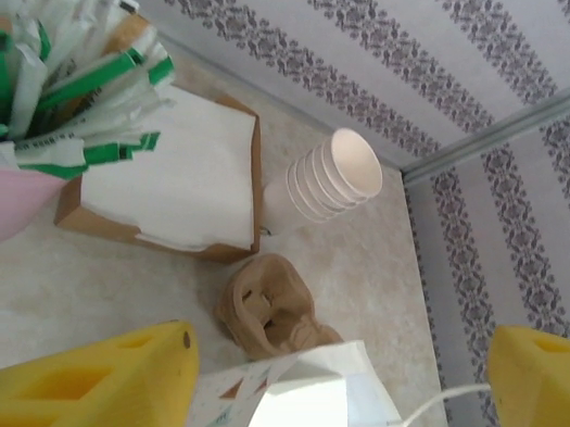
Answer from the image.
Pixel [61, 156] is 209 millimeters above the tabletop.
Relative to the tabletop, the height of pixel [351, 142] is 187 millimeters.
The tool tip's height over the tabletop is 380 millimeters.
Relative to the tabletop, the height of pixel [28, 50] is 221 millimeters.
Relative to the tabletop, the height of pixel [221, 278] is 0 millimeters.
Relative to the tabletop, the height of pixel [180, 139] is 44 millimeters.
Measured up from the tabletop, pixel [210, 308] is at 0 millimeters.
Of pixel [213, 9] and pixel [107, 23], pixel [213, 9] is lower.
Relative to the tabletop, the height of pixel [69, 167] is 204 millimeters.
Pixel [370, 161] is 190 millimeters above the tabletop.
